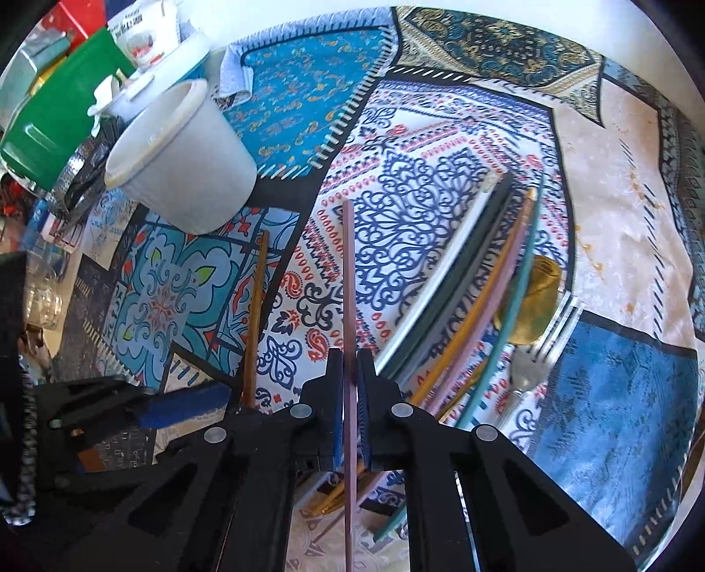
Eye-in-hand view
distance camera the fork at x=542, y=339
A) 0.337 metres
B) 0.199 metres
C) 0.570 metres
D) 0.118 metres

D

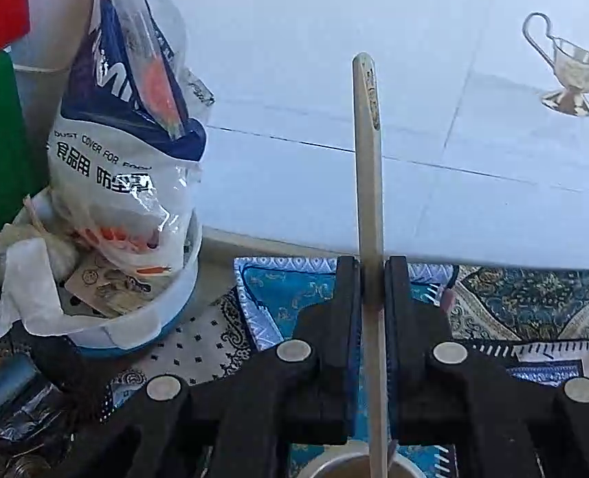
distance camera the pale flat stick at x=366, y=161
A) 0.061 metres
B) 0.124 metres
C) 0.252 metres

B

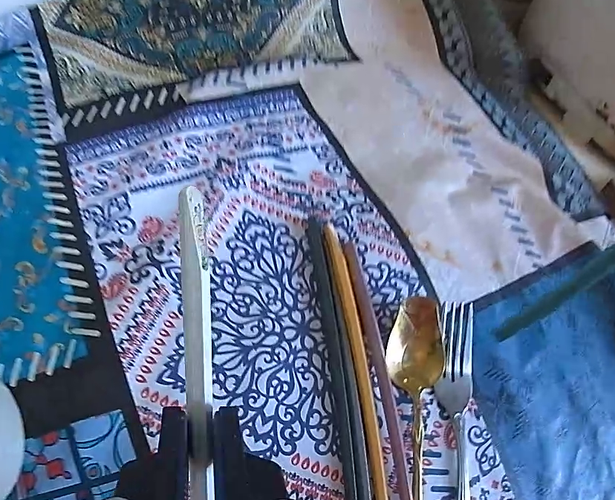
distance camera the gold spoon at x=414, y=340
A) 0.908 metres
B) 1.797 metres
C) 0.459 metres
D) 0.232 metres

D

